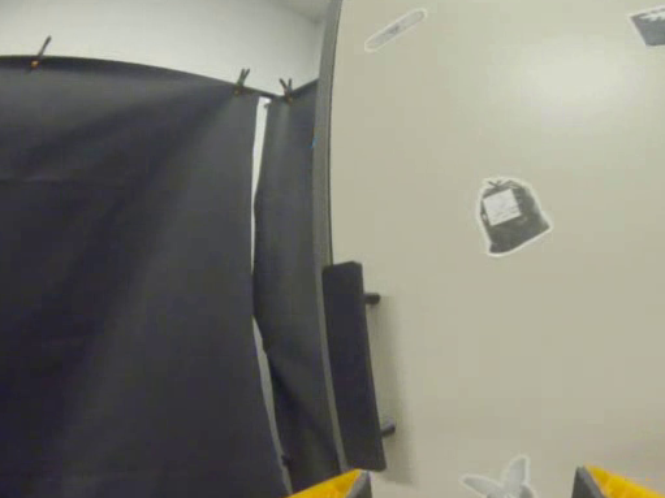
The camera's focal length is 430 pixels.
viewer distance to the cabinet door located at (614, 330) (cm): 17.6
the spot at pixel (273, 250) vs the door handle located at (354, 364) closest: door handle located at (354, 364)
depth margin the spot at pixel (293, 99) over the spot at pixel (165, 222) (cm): 30.2
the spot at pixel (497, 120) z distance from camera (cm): 24.3
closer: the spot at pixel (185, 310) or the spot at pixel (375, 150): spot at pixel (375, 150)
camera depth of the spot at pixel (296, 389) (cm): 106.6
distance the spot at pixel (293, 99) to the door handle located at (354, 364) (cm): 123.6
